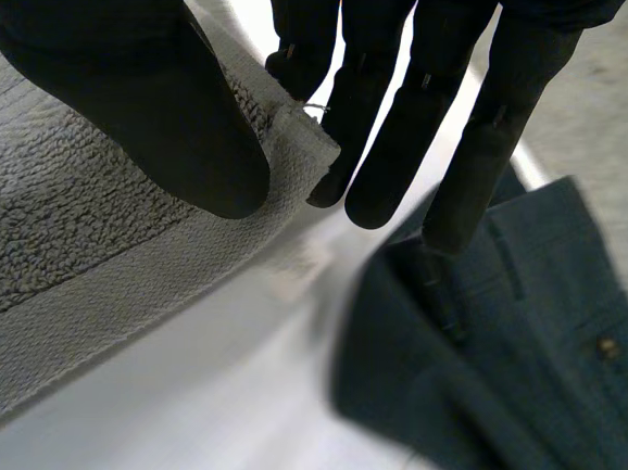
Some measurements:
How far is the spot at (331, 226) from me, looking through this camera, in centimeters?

25.7 cm

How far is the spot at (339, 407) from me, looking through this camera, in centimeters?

21.0 cm

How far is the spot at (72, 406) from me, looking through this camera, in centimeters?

14.7 cm

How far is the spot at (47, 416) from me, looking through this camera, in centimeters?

14.2 cm

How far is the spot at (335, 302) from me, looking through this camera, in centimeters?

23.7 cm

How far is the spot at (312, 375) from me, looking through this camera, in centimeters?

21.1 cm

